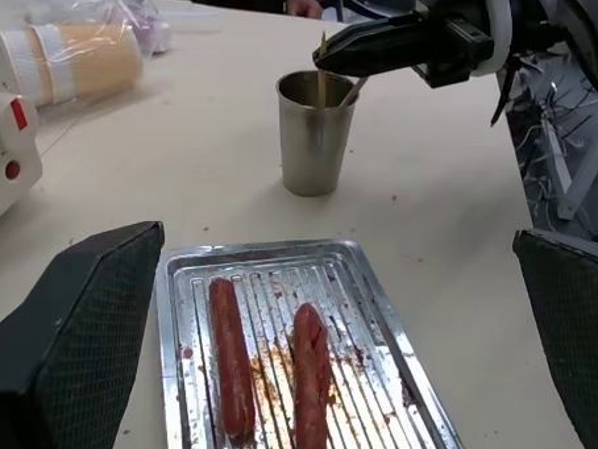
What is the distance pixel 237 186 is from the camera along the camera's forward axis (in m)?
0.413

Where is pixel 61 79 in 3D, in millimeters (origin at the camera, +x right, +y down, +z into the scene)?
(-211, -129, 457)

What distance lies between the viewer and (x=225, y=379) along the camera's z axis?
0.882 ft

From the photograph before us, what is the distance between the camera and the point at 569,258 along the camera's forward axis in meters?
0.083

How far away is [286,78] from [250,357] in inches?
8.22

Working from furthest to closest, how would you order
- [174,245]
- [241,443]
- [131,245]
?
[174,245]
[241,443]
[131,245]

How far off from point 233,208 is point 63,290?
1.060 feet

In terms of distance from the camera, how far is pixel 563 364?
3.32 inches

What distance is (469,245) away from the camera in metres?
0.365

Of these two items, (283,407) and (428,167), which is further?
(428,167)

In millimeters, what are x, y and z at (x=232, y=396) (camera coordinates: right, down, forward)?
(-33, 86, 260)

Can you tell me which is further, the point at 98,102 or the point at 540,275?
the point at 98,102

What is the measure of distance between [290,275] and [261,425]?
0.333 ft

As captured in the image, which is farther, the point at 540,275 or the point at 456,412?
the point at 456,412

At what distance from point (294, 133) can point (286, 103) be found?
0.024 m

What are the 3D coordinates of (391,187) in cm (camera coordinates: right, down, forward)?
(7.4, -3.0, 41.7)

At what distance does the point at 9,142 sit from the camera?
0.322 metres

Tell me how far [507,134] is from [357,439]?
1.131ft

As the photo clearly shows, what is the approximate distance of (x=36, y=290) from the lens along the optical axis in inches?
2.74

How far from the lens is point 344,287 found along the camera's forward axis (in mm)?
328

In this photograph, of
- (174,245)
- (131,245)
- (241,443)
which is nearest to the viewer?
(131,245)

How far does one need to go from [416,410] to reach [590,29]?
0.813 feet

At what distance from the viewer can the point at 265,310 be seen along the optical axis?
311mm
